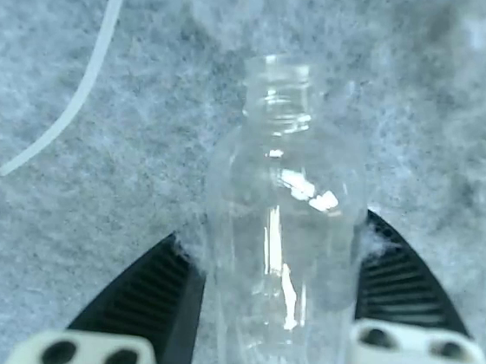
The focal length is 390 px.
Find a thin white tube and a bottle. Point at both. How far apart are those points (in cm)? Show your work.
Thin white tube: at (68, 119), depth ≈ 12.2 cm
Bottle: at (285, 210), depth ≈ 11.7 cm
Difference in the image plane ≈ 7.3 cm
Depth difference = 12.2 - 11.7 = 0.5 cm
Straight-line distance = √(difference in the image plane² + depth difference²) = √(7.3² + 0.5²) = 7.3 cm
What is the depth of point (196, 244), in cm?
11.6
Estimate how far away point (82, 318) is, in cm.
8.4
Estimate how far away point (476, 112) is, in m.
0.111
